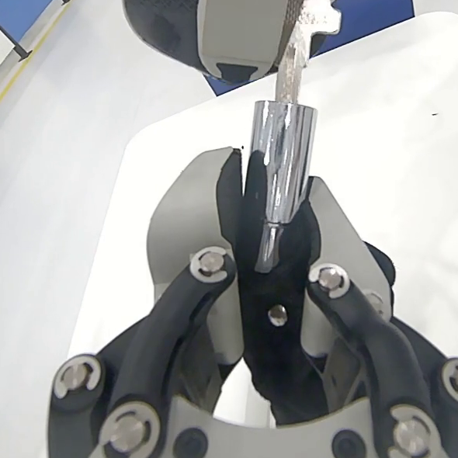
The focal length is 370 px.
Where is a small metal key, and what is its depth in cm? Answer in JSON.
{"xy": [317, 15], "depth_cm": 11.1}
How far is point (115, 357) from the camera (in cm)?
7.8
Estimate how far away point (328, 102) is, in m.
0.545
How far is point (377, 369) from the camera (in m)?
0.070
